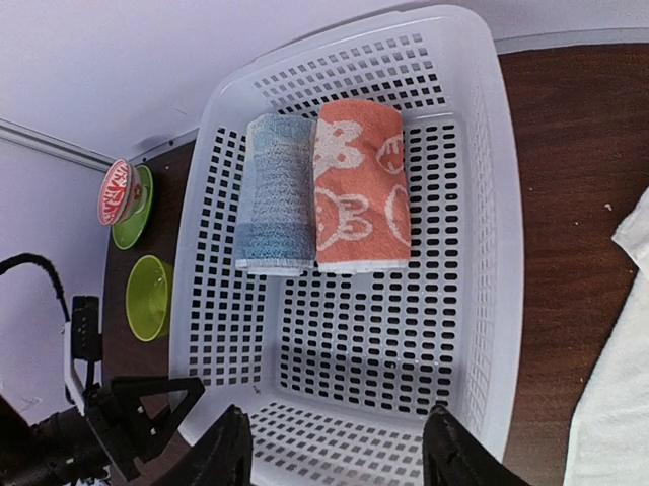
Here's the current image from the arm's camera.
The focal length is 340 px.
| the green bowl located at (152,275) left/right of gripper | left |
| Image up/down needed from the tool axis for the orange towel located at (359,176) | up |
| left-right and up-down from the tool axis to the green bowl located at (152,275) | left by 25.0 cm; down by 13.3 cm |
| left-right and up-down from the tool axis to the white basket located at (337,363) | right by 0.5 cm; down by 13.4 cm |
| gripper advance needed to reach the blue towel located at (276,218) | 20.5 cm |
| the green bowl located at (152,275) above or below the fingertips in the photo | above |
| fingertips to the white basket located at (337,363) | 21.3 cm |
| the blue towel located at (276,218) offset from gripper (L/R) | left by 4.7 cm |
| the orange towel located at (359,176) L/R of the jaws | right |
